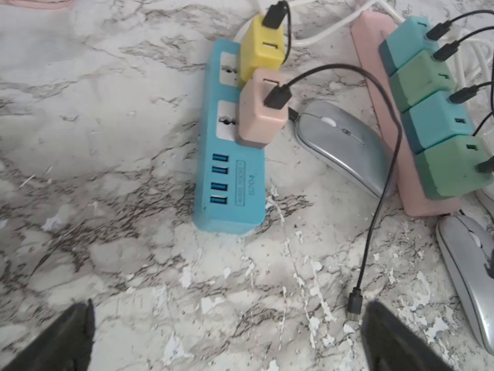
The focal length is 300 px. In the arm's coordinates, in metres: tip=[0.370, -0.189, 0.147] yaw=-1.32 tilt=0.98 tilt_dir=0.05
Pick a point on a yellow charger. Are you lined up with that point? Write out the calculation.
Yellow charger: at (260, 53)
Where the gripper would land if it went straight down: (165, 314)
Error right in the image: about 0.047 m
Error up in the image: about 0.162 m
Image right, in the arm's axes = (cos(yaw), sin(yaw)) = (cos(-1.32), sin(-1.32)) = (0.248, -0.969)
Image up, in the arm's axes = (-sin(yaw), cos(yaw)) = (0.969, 0.248)
Move = error right * image right + error up * image up = 0.047 * (0.248, -0.969) + 0.162 * (0.969, 0.248) = (0.169, -0.005) m
Target = tip + move = (0.370, -0.189) + (0.169, -0.005) = (0.539, -0.194) m
Distance to move = sqrt(0.169^2 + (-0.005)^2) = 0.169 m
Lined up (within 0.02 m)? 0.169 >= 0.02, so no
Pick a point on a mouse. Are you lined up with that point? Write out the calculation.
Mouse: at (468, 245)
Where the gripper would land if it went straight down: (165, 314)
Error right in the image: about 0.267 m
Error up in the image: about 0.052 m
Image right, in the arm's axes = (cos(yaw), sin(yaw)) = (cos(-1.32), sin(-1.32)) = (0.248, -0.969)
Image up, in the arm's axes = (-sin(yaw), cos(yaw)) = (0.969, 0.248)
Move = error right * image right + error up * image up = 0.267 * (0.248, -0.969) + 0.052 * (0.969, 0.248) = (0.117, -0.246) m
Target = tip + move = (0.370, -0.189) + (0.117, -0.246) = (0.487, -0.435) m
Distance to move = sqrt(0.117^2 + (-0.246)^2) = 0.272 m
Lined up (within 0.02 m)? 0.272 >= 0.02, so no
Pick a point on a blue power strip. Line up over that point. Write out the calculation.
Blue power strip: at (231, 166)
Where the gripper would land if it went straight down: (165, 314)
Error right in the image: about 0.037 m
Error up in the image: about 0.094 m
Image right, in the arm's axes = (cos(yaw), sin(yaw)) = (cos(-1.32), sin(-1.32)) = (0.248, -0.969)
Image up, in the arm's axes = (-sin(yaw), cos(yaw)) = (0.969, 0.248)
Move = error right * image right + error up * image up = 0.037 * (0.248, -0.969) + 0.094 * (0.969, 0.248) = (0.100, -0.013) m
Target = tip + move = (0.370, -0.189) + (0.100, -0.013) = (0.470, -0.202) m
Distance to move = sqrt(0.100^2 + (-0.013)^2) = 0.101 m
Lined up before moving (within 0.02 m)? 0.101 >= 0.02, so no
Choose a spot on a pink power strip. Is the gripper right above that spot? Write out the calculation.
Pink power strip: at (375, 25)
Where the gripper would land if it went straight down: (165, 314)
Error right in the image: about 0.218 m
Error up in the image: about 0.283 m
Image right, in the arm's axes = (cos(yaw), sin(yaw)) = (cos(-1.32), sin(-1.32)) = (0.248, -0.969)
Image up, in the arm's axes = (-sin(yaw), cos(yaw)) = (0.969, 0.248)
Move = error right * image right + error up * image up = 0.218 * (0.248, -0.969) + 0.283 * (0.969, 0.248) = (0.328, -0.141) m
Target = tip + move = (0.370, -0.189) + (0.328, -0.141) = (0.698, -0.330) m
Distance to move = sqrt(0.328^2 + (-0.141)^2) = 0.357 m
Lined up (within 0.02 m)? 0.357 >= 0.02, so no
